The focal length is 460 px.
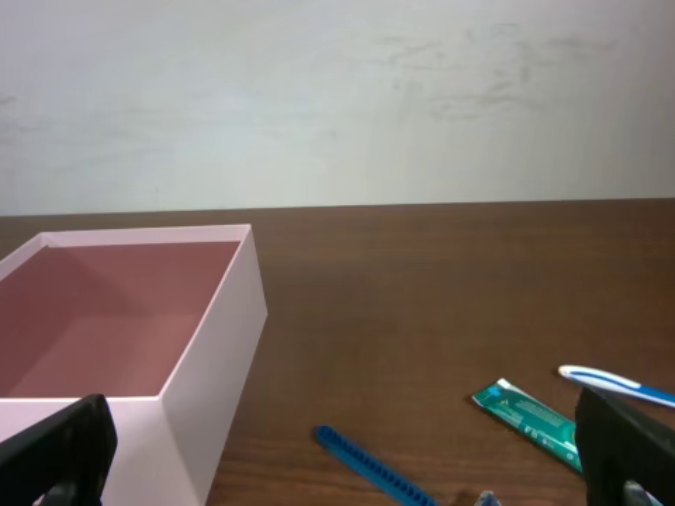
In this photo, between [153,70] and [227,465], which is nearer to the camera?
[227,465]

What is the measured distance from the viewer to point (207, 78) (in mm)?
577

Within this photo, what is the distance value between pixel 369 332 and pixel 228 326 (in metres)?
0.125

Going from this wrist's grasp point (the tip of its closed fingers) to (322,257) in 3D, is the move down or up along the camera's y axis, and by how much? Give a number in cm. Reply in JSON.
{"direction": "up", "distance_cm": 2.9}

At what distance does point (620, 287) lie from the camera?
0.422 meters

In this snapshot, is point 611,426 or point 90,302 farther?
point 90,302

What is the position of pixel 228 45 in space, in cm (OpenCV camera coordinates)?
(-13.4, -25.5, 55.5)

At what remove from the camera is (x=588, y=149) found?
0.568 metres

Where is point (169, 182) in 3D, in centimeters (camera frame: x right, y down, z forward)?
(-24.3, -10.3, 65.6)

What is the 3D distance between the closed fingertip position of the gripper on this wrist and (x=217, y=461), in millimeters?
230

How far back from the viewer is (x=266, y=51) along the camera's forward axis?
0.553 meters

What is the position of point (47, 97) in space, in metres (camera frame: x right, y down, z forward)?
(-0.398, -0.213, 0.614)

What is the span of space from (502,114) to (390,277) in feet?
0.861

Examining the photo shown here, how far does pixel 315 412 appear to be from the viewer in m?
0.319

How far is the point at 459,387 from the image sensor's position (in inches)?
12.95

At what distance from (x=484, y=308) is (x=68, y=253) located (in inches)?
14.73

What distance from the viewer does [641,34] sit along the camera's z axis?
50.0cm

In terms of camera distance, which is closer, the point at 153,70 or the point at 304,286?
the point at 304,286

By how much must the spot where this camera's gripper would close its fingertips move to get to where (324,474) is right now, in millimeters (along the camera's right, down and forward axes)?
(-7, 99, 179)

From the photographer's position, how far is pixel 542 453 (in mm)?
277

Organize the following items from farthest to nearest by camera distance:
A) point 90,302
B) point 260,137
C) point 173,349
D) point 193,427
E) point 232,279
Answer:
1. point 260,137
2. point 90,302
3. point 173,349
4. point 232,279
5. point 193,427

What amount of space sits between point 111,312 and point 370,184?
0.357 metres

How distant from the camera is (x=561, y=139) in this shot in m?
0.566

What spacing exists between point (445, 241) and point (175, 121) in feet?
1.276

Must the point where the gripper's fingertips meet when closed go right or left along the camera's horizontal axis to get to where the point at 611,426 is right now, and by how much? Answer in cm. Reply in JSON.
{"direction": "right", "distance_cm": 5.1}

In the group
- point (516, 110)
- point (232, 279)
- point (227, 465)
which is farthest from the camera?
point (516, 110)

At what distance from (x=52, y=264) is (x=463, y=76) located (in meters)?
0.482
